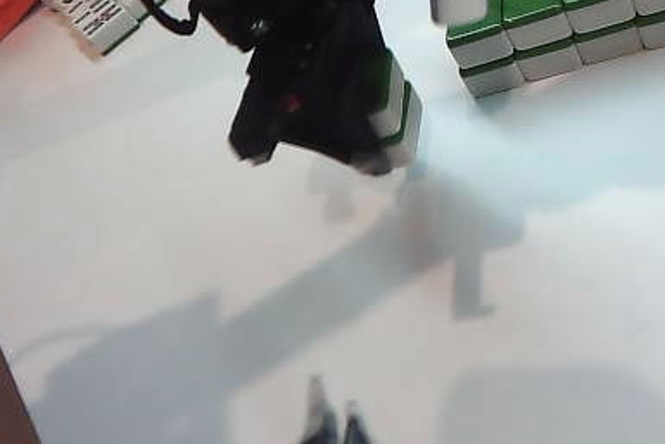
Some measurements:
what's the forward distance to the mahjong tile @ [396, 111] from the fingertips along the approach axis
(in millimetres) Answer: Something like 251mm.
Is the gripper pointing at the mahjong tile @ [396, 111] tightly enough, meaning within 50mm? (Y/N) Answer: N
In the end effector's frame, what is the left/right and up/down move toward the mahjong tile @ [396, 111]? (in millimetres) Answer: The gripper should go 3mm to the left and 111mm down.
